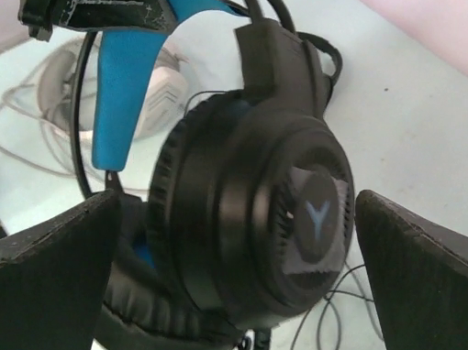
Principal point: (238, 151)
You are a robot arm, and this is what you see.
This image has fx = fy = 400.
**Question:** Relative to the camera, where is the ear cup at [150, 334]? Axes are x right, y down, z forward; units are inches.
**Answer:** -1.3, 2.7, 5.8

**Question:** With x right, y down, z forward as the camera axes, give the position of the blue-banded black headset relative to the gripper's fingertips in inches.
**Answer:** -0.1, 0.7, -0.7

